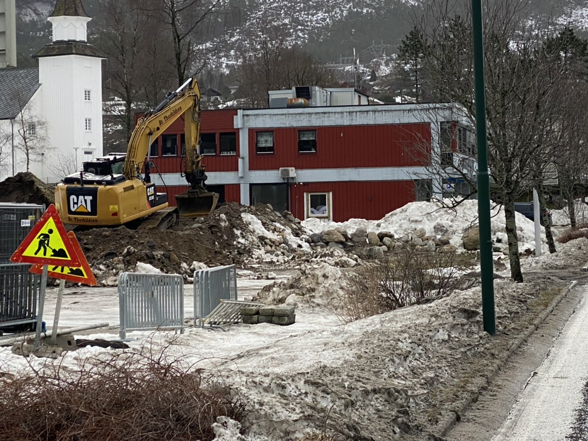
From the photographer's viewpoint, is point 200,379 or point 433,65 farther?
point 433,65

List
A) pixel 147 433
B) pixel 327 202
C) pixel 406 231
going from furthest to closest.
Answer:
1. pixel 327 202
2. pixel 406 231
3. pixel 147 433

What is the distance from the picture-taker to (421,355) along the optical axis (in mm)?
10539

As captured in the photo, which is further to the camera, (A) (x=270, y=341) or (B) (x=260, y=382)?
(A) (x=270, y=341)

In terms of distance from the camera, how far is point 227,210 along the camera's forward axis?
35625 mm

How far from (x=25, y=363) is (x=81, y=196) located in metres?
18.2

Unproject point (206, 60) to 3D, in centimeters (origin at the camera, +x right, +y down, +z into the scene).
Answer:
(-693, -1271, 6838)

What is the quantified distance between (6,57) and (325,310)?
3434 cm

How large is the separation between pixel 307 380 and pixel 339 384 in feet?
1.11

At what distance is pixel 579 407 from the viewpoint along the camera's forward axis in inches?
344

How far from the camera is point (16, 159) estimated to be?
76.4 metres

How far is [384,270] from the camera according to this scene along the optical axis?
16531mm

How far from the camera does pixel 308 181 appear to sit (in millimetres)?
50250

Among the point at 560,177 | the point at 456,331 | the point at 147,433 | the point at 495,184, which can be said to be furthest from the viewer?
the point at 560,177

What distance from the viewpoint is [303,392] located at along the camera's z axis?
8039 mm

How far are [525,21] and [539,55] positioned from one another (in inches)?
76.2

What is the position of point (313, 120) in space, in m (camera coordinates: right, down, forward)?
(1.12, -5.82, 50.16)

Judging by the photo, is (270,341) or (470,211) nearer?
(270,341)

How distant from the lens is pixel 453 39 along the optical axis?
63.4 feet

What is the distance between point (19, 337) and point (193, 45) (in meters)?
44.5

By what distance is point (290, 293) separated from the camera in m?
19.0

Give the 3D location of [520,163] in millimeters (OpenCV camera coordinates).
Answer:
(4964, -1252, 18922)

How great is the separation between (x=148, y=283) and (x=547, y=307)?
7283 millimetres
